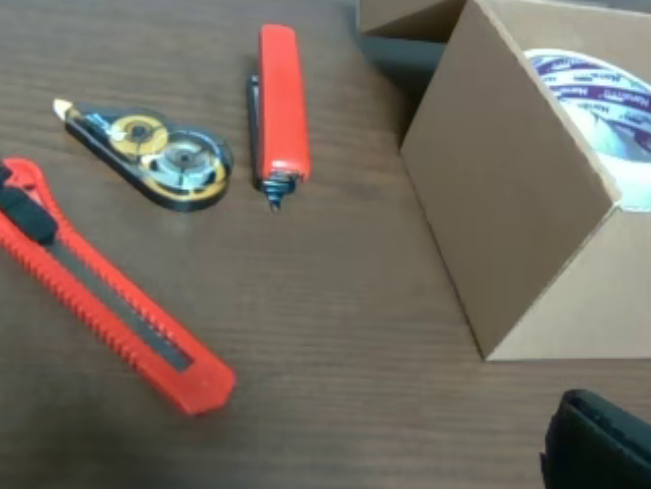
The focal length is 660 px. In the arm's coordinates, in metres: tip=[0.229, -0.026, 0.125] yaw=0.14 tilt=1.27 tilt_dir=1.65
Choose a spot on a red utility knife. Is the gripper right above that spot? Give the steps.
Red utility knife: at (13, 204)
Spot straight below the gripper: below the picture
Error right in the picture ~ -0.073 m
Error up in the picture ~ 0.152 m
Picture right, in the arm's axes = (cos(yaw), sin(yaw)) = (cos(0.14), sin(0.14)) = (0.990, 0.140)
Picture up, in the arm's axes = (-sin(yaw), cos(yaw)) = (-0.140, 0.990)
Move = error right * picture right + error up * picture up = -0.073 * (0.990, 0.140) + 0.152 * (-0.140, 0.990) = (-0.094, 0.140) m
Target = tip + move = (0.229, -0.026) + (-0.094, 0.140) = (0.135, 0.114) m
Distance to move = sqrt((-0.094)**2 + 0.140**2) = 0.169 m
Lined up (within 0.02 m)? 0.169 >= 0.02, so no
